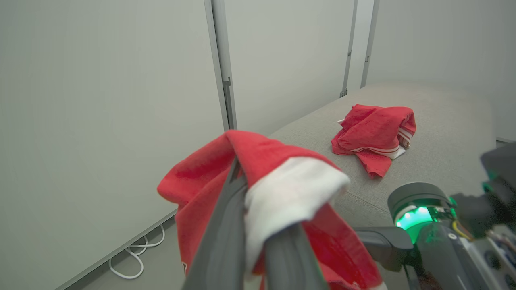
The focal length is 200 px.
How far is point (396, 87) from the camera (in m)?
0.981
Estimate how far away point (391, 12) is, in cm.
111.8
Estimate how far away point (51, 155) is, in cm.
43.4
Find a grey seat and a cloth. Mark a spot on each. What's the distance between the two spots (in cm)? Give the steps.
Grey seat: at (454, 136), depth ≈ 52.3 cm
Cloth: at (375, 134), depth ≈ 42.4 cm
Gap in the image plane ≈ 28.5 cm
Depth gap = 52.3 - 42.4 = 9.9 cm
Straight-line distance = sqrt(gap in the image plane^2 + depth gap^2) = sqrt(28.5^2 + 9.9^2) = 30.2 cm
